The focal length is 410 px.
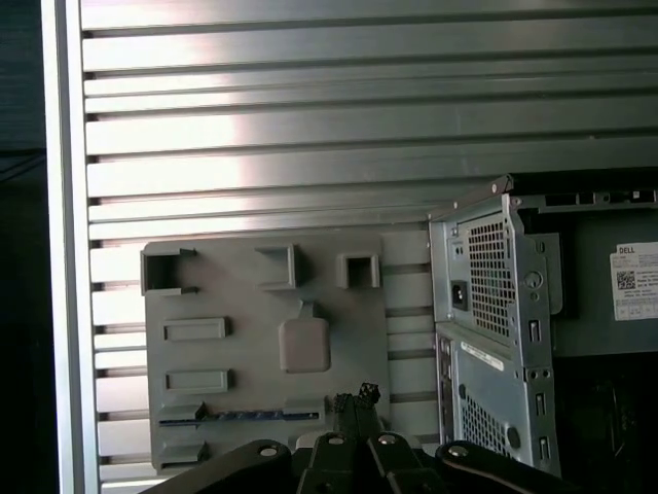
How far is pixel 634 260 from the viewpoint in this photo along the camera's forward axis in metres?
0.23

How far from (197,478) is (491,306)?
0.23 m

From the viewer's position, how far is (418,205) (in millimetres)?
384

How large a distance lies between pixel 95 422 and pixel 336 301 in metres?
0.25

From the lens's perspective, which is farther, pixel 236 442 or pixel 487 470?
pixel 236 442

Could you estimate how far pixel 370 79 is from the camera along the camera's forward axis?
0.39 m

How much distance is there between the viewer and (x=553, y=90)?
1.279 ft

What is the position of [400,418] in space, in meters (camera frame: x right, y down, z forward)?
(0.068, 0.154, 0.377)

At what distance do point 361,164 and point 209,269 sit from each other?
172 mm

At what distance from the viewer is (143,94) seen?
15.13 inches

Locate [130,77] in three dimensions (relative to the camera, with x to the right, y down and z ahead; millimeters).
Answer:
(-188, -166, 384)

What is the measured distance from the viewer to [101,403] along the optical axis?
1.223ft

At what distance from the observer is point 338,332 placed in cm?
37.3

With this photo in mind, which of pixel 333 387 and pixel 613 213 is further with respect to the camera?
pixel 333 387

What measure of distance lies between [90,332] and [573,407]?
17.48 inches

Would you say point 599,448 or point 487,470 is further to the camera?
point 599,448

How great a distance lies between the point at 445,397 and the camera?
13.87 inches
